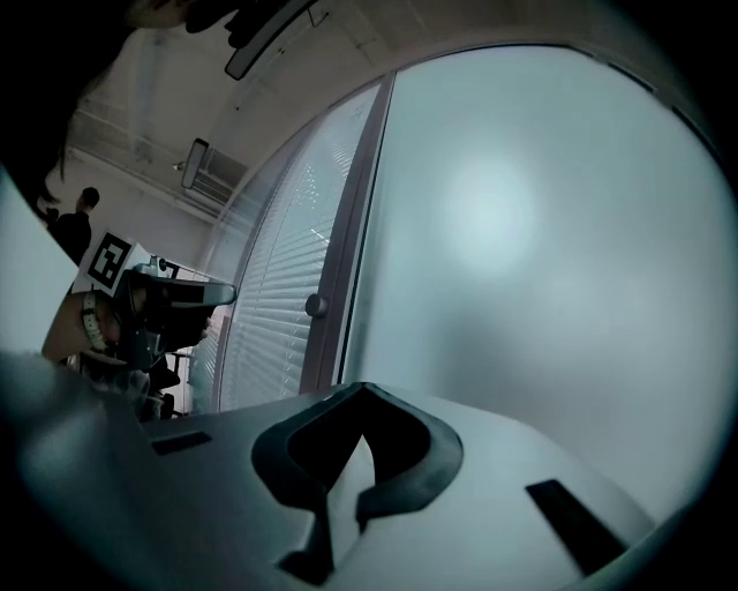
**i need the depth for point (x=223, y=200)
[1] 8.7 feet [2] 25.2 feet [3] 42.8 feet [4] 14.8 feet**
1

